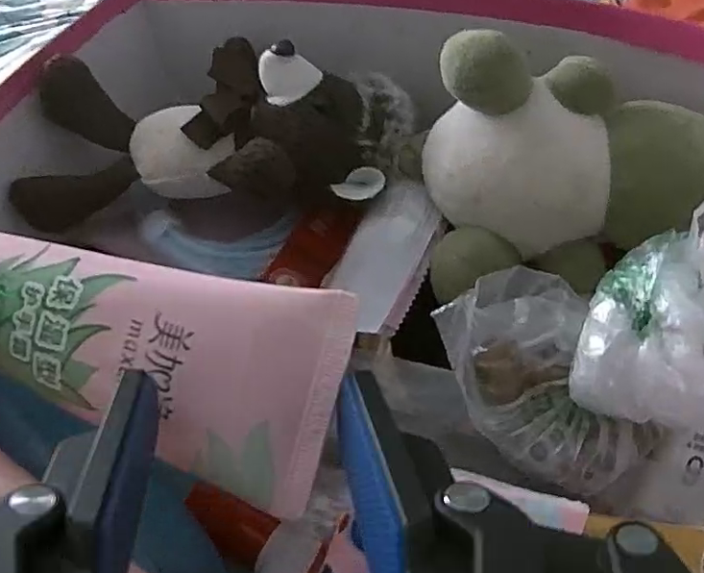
What's the range from the camera to the point at (305, 571)?
Answer: about 14.8 centimetres
For this image, determine the depth of the point at (419, 154).
Answer: about 21.7 centimetres
Camera-to-point at (319, 535) range?
Answer: about 15.2 centimetres
How long would a straight line from the point at (570, 108) to the point at (319, 535) be?
Answer: about 14.8 centimetres
For this photo, is the point at (448, 523) or the point at (570, 108) closer to the camera?
Answer: the point at (448, 523)
